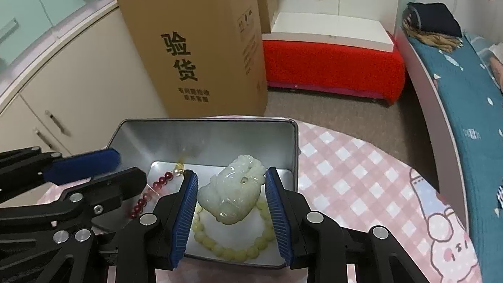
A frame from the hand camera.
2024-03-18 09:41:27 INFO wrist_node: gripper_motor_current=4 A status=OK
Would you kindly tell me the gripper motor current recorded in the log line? The recorded gripper motor current is 4 A.
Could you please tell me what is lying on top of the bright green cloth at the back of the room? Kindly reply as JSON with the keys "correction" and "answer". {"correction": "The cloth at the back is red, not green.", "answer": "A white, flat-topped object is on top of it."}
Work out whether the jade pendant @ (233, 191) or the tabletop @ (358, 183) is the more distant one. tabletop
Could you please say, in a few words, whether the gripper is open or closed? The gripper is open.
What's the minimum gripper opening that fits around the jade pendant @ (233, 191), in millimetres? A rough figure will do. 28
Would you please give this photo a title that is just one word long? Jewellery
